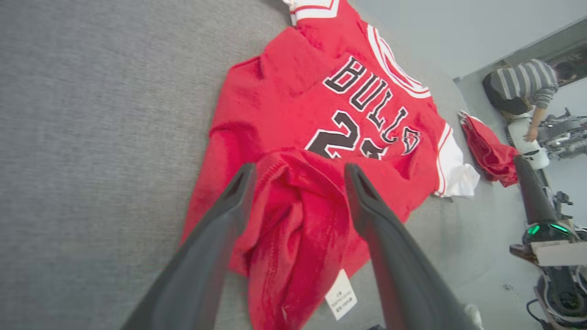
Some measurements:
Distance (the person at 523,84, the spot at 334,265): 3098 millimetres.
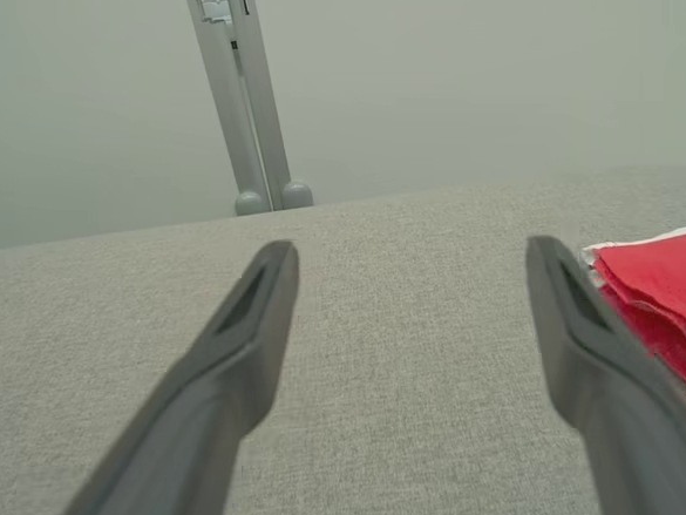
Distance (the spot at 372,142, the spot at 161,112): 254 millimetres.
